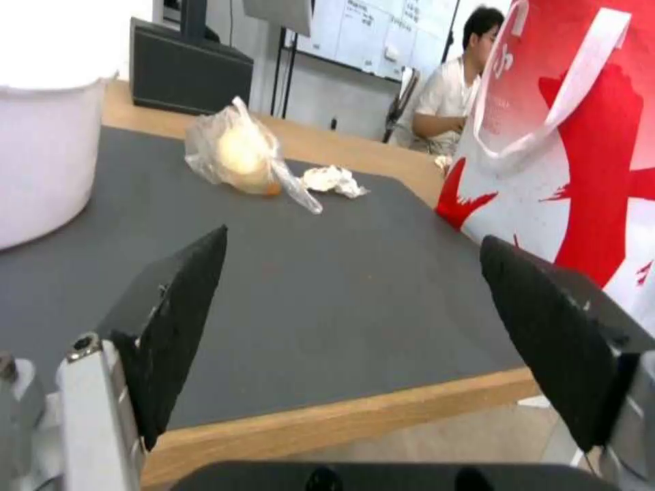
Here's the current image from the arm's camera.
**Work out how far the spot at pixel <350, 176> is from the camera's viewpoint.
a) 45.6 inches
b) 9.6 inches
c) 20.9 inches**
c) 20.9 inches

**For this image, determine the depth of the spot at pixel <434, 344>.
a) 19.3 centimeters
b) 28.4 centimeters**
b) 28.4 centimeters

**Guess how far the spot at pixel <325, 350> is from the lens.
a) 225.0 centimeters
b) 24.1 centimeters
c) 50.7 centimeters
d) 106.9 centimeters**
b) 24.1 centimeters

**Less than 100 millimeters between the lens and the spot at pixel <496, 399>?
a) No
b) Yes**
a) No

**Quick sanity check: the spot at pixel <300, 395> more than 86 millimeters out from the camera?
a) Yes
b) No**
a) Yes

